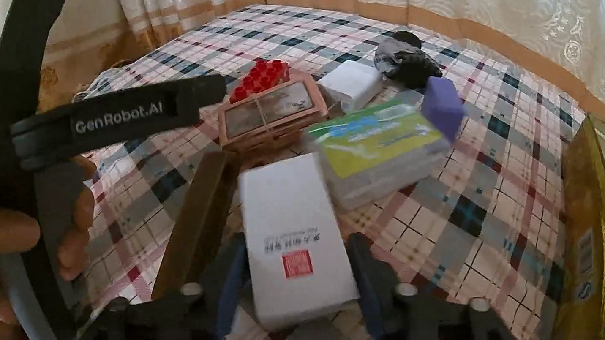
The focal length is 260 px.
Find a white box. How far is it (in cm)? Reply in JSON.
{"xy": [299, 265], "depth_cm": 9.9}
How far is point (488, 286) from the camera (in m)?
0.10
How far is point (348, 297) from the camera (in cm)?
9.0
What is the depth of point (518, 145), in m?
0.15
